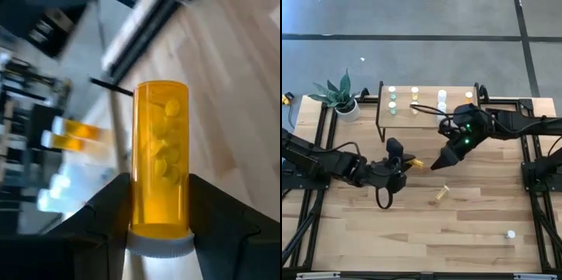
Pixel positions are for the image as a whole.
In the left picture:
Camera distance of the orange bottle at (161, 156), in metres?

0.093 metres

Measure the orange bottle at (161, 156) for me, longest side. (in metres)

0.066 metres

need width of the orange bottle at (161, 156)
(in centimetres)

2.1 centimetres

